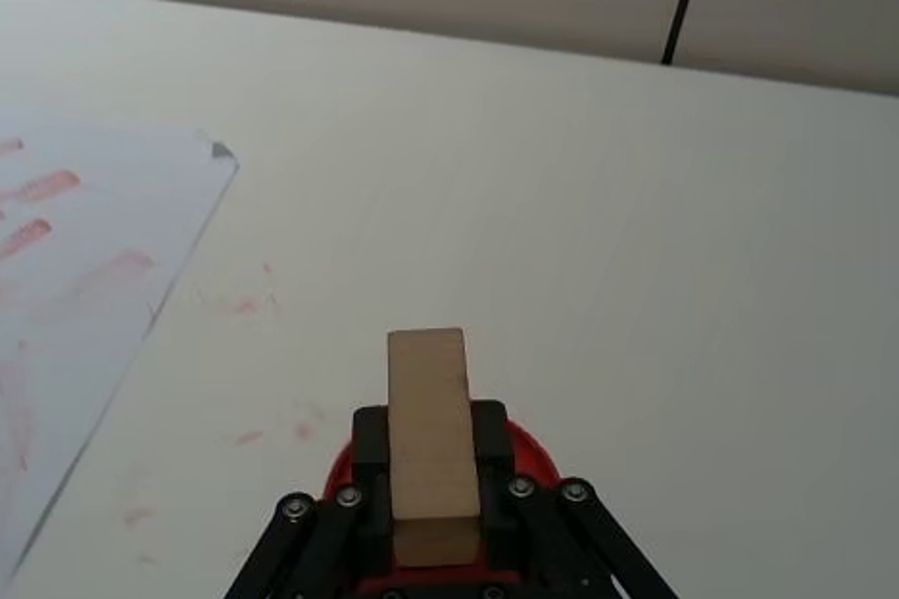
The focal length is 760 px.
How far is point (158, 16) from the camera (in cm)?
37.7
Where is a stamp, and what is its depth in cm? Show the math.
Pixel: (429, 434)
Edges: (425, 331), (439, 565)
Span in the image = √((439 − 425)² + (565 − 331)²) = 234 px
Physical span ≈ 4.8 cm
Distance = focal length × physical span / span in the image = 760 × 4.8 / 234 = 15.6 cm
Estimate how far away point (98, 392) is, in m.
0.227
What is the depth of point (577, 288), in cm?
26.8
